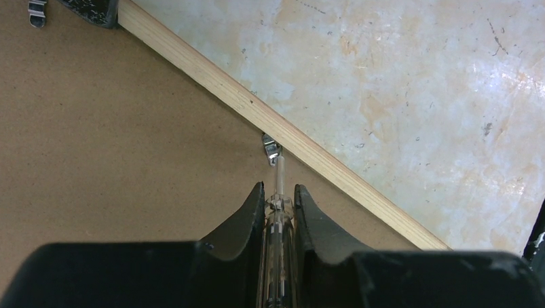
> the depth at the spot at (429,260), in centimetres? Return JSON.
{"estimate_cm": 3.2}
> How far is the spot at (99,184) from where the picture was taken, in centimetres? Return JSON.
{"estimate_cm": 19.8}
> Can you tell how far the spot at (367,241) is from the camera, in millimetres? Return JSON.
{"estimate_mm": 232}
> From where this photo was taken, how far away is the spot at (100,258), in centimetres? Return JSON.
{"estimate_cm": 3.3}
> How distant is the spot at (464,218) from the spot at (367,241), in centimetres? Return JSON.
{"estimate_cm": 8.7}
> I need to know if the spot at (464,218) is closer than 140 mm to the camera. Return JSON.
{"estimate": false}
